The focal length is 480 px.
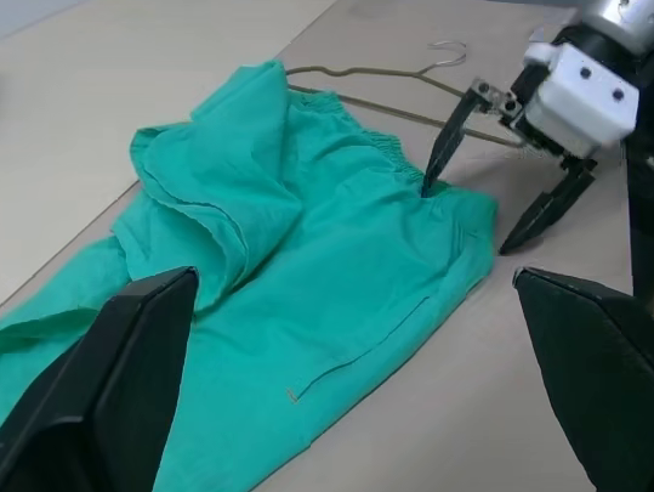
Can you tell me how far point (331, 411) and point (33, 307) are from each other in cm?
18.9

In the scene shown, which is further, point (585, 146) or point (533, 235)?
point (533, 235)

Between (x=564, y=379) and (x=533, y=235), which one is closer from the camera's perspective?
(x=564, y=379)

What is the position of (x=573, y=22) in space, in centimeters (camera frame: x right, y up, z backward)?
(15.1, 13.7, -29.8)

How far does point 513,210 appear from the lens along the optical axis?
1.200 feet

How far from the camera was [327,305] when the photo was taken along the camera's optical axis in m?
0.299

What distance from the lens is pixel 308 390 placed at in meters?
0.257

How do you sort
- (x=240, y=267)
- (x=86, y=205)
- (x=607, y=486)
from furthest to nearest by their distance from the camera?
1. (x=86, y=205)
2. (x=240, y=267)
3. (x=607, y=486)

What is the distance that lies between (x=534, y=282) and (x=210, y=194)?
0.281 m

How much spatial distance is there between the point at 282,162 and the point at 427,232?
131 millimetres

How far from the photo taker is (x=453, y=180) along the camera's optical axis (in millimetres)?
398

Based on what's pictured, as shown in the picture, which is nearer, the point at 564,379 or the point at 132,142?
the point at 564,379

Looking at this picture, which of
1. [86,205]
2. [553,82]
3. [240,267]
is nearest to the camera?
[553,82]

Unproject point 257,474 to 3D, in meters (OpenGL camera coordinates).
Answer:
(-0.034, -0.111, -0.229)

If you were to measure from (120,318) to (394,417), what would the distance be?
0.678 feet

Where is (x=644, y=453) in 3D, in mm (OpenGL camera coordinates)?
(44, -29, -66)

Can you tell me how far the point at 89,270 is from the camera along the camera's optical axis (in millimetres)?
306

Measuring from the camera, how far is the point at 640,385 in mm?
67

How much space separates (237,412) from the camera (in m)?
0.250

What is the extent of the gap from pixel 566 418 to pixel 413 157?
0.357 m

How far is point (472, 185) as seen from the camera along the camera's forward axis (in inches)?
15.45

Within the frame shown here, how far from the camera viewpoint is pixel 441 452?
0.776 ft

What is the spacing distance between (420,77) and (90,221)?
0.367m
